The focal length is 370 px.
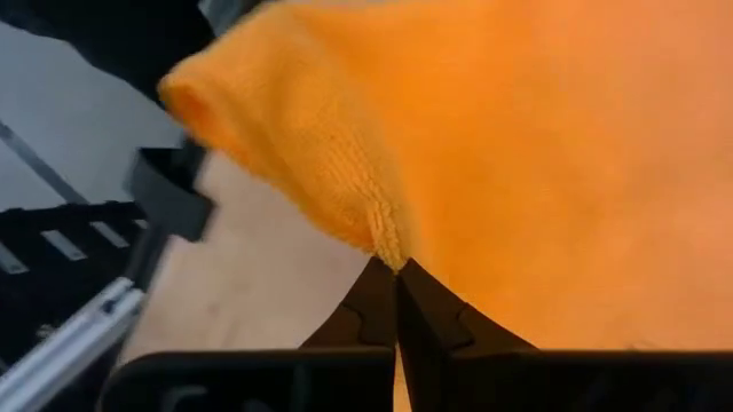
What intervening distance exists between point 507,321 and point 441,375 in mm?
102

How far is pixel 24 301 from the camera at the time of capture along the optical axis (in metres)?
0.295

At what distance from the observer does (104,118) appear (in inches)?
52.64

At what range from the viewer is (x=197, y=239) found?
0.203 m

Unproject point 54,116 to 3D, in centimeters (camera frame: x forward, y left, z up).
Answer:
(142.7, 120.9, 35.8)

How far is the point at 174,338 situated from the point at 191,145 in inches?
4.62

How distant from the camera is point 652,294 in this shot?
135 millimetres

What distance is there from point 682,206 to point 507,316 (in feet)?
0.240

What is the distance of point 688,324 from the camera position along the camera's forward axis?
132 millimetres

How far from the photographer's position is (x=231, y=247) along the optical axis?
19.9 cm

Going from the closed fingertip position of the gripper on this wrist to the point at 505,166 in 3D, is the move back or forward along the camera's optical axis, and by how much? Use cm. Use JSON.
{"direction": "forward", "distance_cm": 3.5}

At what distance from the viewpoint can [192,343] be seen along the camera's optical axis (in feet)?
0.716

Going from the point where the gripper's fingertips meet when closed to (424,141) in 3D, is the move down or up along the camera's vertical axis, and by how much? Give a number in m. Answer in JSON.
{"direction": "up", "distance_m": 0.044}

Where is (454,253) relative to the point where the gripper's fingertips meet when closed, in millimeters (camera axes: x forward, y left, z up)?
(44, -27, 0)

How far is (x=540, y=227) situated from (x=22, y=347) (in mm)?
376

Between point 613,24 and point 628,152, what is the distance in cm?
4.5

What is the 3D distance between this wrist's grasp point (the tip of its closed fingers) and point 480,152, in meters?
0.064

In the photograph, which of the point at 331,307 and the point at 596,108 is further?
the point at 331,307

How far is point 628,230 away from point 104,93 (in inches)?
63.97

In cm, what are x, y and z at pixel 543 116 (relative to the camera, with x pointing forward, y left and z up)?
(13.8, -6.7, 3.4)

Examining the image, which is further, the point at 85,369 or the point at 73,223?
the point at 73,223

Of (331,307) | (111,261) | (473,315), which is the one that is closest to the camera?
(473,315)

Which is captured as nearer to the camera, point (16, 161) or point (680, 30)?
point (680, 30)

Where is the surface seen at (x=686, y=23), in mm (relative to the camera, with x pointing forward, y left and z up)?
(121, -107, 61)

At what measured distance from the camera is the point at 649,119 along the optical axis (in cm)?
12.8

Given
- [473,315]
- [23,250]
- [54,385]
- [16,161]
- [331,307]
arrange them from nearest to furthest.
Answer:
[473,315], [331,307], [54,385], [23,250], [16,161]

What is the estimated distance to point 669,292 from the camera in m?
0.133
